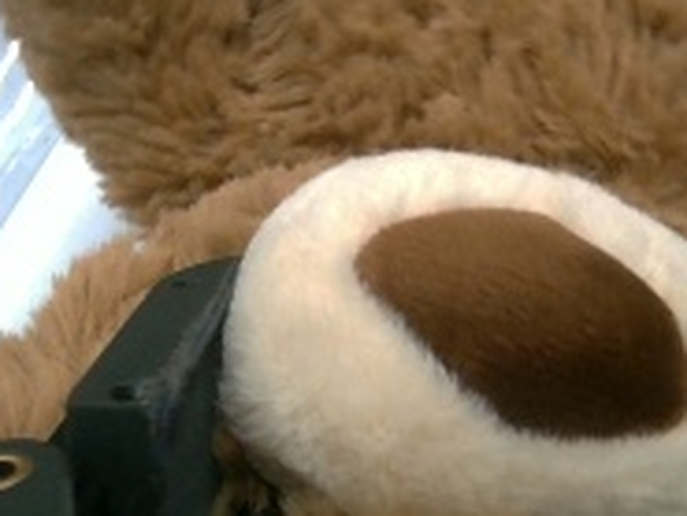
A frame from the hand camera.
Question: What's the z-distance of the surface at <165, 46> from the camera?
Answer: 15.8 centimeters

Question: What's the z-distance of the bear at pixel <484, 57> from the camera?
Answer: 14.7 centimeters

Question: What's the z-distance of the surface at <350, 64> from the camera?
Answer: 15.2 centimeters

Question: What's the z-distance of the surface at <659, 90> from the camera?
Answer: 13.4 centimeters

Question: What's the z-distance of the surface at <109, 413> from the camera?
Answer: 6.9 centimeters

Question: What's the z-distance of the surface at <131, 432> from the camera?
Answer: 6.9 centimeters

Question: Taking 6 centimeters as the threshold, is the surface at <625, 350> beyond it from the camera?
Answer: Yep

